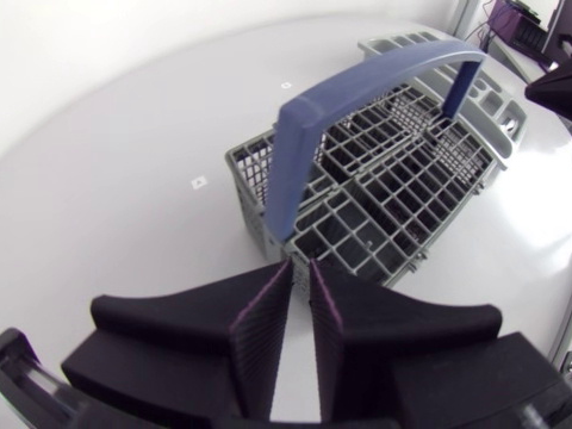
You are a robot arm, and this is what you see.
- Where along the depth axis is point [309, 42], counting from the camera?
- 20.4 in
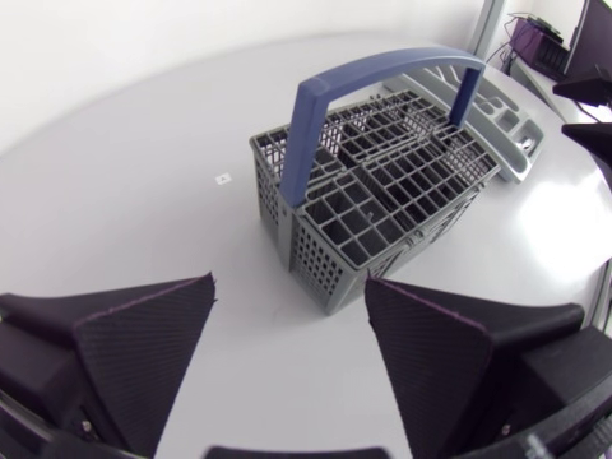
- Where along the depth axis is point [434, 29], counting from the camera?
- 34.7 in
